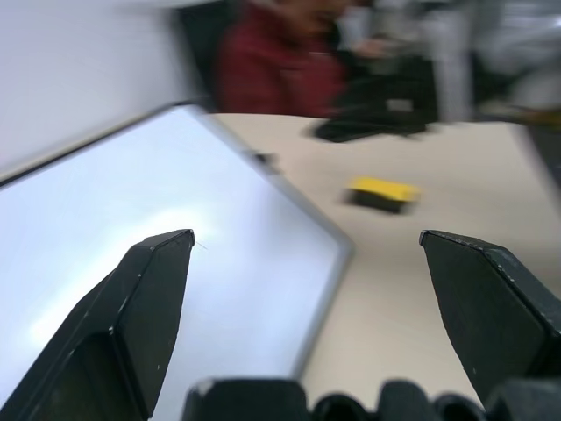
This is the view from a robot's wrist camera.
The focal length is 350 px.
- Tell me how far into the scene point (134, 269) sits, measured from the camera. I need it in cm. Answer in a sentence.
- It's roughly 6.9 cm from the lens.
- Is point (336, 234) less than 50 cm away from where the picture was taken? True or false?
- True.
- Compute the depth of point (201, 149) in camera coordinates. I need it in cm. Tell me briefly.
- Approximately 28.7 cm.
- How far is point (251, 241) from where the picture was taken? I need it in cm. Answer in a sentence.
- It's 26.0 cm away.
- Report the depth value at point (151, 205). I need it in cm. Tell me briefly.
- Depth: 23.0 cm.
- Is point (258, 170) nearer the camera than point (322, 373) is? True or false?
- False.
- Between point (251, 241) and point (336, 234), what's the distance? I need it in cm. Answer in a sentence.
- My estimate is 9.5 cm.
